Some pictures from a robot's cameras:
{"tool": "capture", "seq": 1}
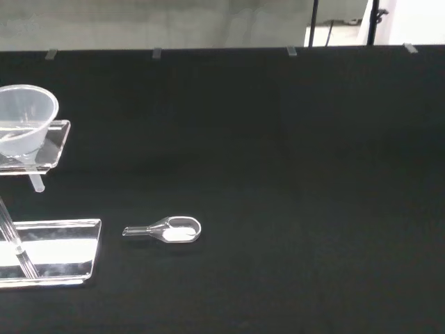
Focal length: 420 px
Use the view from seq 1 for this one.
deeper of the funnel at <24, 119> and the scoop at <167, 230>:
scoop
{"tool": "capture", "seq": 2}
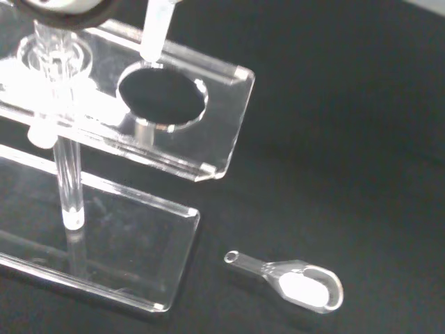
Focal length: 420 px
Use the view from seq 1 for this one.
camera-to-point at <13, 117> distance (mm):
449
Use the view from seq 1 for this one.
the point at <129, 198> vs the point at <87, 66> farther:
point at <87, 66>
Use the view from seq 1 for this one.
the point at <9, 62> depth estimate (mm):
936
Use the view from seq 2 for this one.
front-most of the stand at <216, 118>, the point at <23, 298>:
stand at <216, 118>
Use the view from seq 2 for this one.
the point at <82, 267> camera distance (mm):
344
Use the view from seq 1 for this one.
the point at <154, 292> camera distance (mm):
524
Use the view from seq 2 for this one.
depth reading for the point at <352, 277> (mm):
398
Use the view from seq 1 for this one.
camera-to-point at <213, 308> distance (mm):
510
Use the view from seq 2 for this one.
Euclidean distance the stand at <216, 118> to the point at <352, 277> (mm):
255
